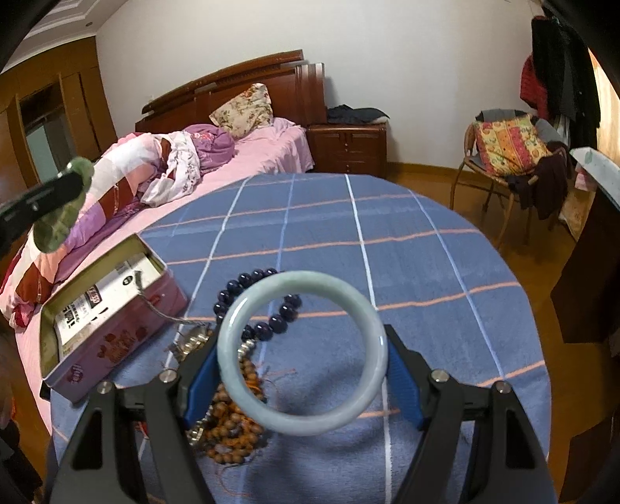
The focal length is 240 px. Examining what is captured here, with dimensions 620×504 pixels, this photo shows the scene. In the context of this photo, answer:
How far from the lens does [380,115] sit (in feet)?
4.746

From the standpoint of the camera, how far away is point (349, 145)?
1466mm

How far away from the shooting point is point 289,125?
1.529m

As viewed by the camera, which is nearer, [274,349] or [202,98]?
[274,349]

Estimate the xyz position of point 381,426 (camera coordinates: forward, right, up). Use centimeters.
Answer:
(12.0, 4.8, -11.2)

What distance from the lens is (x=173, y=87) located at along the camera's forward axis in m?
1.677

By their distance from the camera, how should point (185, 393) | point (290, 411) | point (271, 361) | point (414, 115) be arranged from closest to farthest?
point (185, 393) → point (290, 411) → point (271, 361) → point (414, 115)

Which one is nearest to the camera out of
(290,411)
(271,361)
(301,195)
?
(290,411)

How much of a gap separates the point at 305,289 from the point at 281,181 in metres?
0.338

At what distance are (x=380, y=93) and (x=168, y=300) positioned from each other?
192.8 centimetres

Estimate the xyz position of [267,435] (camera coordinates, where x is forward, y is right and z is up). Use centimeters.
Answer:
(12.5, -2.8, -12.2)

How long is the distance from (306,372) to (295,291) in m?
0.090

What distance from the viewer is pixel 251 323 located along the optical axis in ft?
0.664

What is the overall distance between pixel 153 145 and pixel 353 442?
1.215 meters

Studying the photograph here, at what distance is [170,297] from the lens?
207 mm

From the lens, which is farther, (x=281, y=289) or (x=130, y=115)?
(x=130, y=115)

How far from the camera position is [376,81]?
1430mm

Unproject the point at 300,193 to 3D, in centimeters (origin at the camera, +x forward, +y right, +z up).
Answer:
(36.7, -1.4, 9.1)

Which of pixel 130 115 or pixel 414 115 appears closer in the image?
pixel 414 115

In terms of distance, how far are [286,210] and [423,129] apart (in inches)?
71.29

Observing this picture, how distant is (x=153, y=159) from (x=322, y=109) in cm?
114.9

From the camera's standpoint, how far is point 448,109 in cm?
139.7

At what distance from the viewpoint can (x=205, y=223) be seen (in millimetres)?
340
